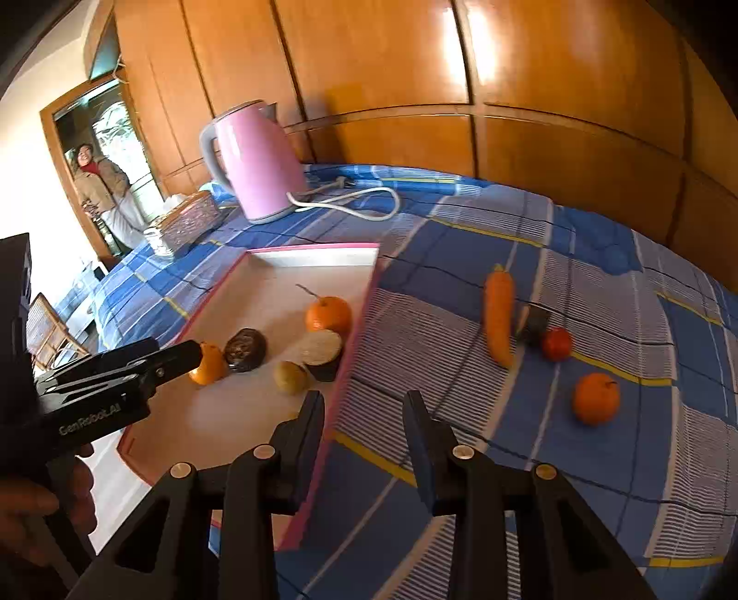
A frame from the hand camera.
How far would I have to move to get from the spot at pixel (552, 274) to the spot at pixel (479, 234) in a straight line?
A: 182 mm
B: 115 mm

B: 115 mm

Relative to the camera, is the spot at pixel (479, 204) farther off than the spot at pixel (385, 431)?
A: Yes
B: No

A: Yes

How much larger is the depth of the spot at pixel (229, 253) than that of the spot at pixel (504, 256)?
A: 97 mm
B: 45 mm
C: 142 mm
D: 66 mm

C: 142 mm

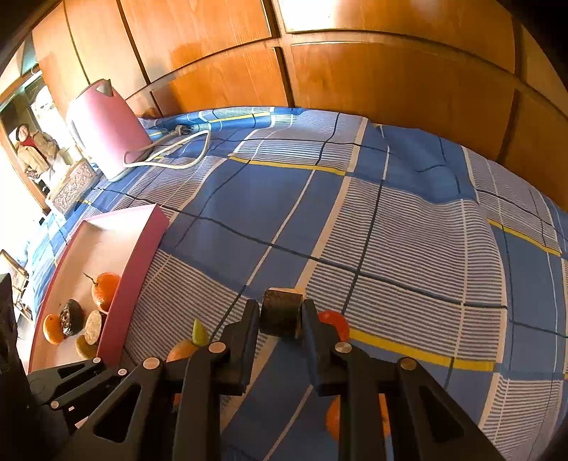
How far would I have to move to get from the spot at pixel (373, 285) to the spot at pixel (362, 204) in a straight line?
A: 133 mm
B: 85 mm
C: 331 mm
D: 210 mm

B: 85 mm

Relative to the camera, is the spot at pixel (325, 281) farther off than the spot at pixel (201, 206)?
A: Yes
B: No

B: No

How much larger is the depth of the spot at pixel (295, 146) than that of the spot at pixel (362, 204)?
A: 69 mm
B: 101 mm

A: 69 mm

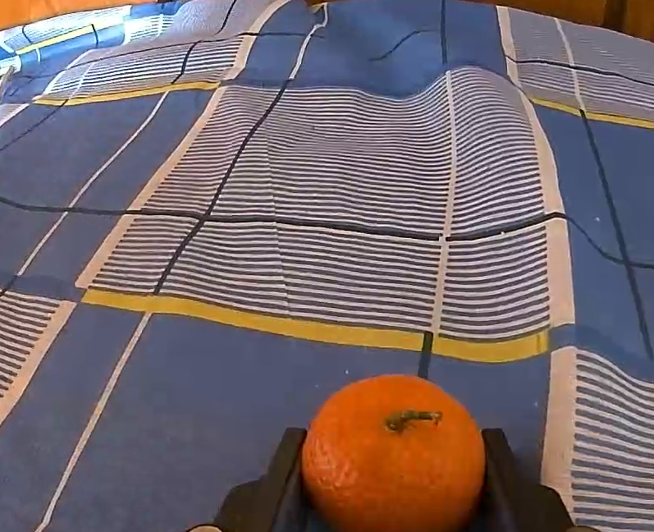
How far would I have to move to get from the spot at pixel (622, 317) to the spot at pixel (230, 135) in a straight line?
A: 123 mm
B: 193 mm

B: 193 mm

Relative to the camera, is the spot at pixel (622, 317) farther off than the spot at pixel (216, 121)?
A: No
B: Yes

A: No

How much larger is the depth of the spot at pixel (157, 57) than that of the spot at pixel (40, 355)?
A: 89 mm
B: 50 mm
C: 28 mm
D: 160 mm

D: 160 mm

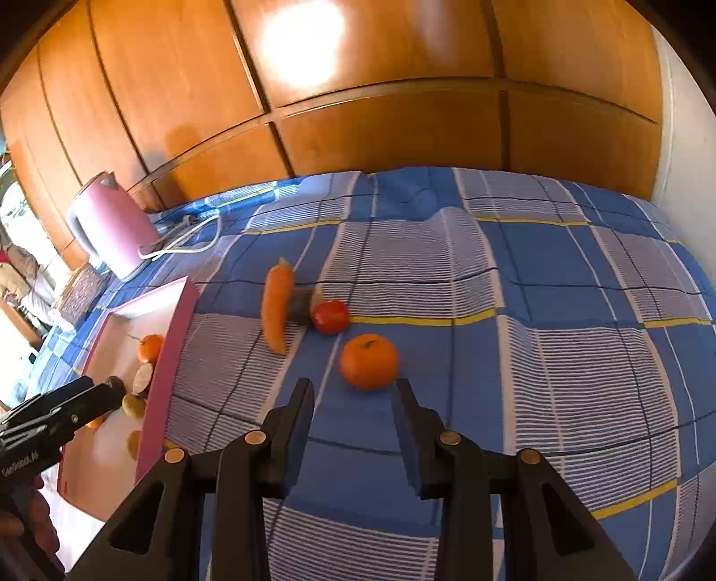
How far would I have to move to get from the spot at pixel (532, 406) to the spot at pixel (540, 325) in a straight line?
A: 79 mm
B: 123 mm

A: 79 mm

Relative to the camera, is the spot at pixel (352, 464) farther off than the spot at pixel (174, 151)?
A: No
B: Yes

A: No

